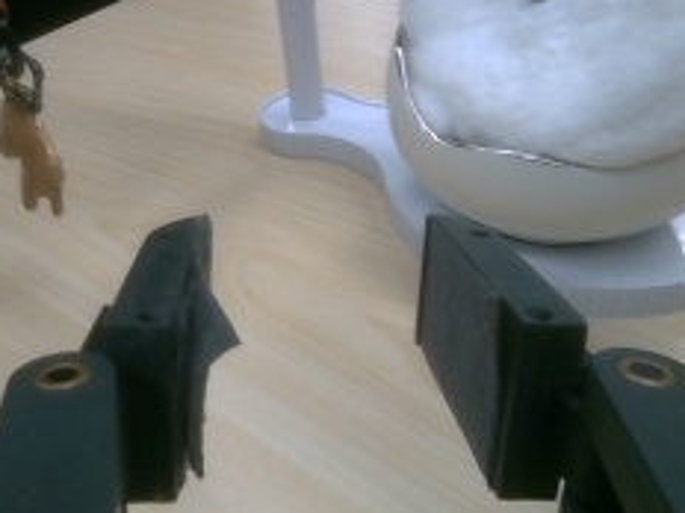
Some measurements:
- Please tell me the depth of the surface at [28, 101] as seen from the camera. (Unit: mm) A rough figure will do.
= 231
- Please tell me the depth of the surface at [541, 204] as seen from the camera. (Unit: mm) A rough figure will do.
= 228
- Please tell me the depth of the surface at [417, 511] as seen from the camera. (Unit: mm) A rough figure will do.
= 203
- Please tell me the depth of the surface at [128, 42] as seen from the camera. (Unit: mm) A rough figure will do.
= 517
- Please tell me the depth of the surface at [597, 213] as seen from the camera. (Unit: mm) A rough figure will do.
= 228
- Please tell me the depth of the surface at [364, 196] as seen from the camera. (Unit: mm) A rough figure will do.
= 330
- I need to know if the surface at [231, 355] is closer than 100 mm to the camera.
= no
- I want to know how far the surface at [231, 355] is from the surface at [597, 213]. (Unit: mm) A rough figure will do.
= 142
